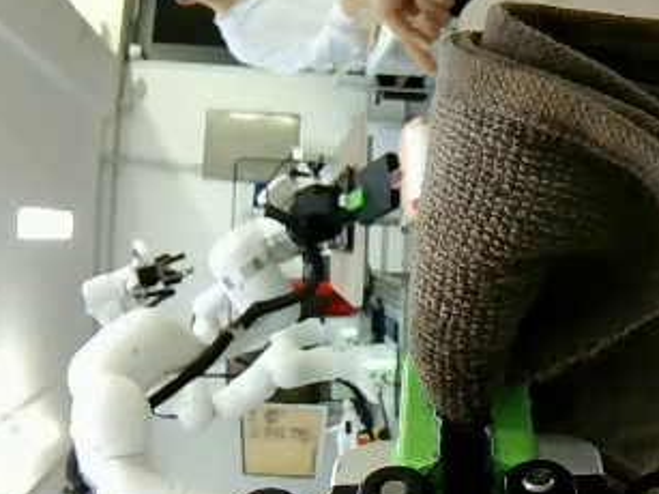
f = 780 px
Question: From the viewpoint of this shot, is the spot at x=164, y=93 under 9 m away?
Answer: Yes

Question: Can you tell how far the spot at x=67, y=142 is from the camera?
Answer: 4.86 m.

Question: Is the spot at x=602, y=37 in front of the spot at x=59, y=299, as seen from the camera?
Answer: Yes

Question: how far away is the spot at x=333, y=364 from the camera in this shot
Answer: Roughly 2.52 m from the viewpoint.

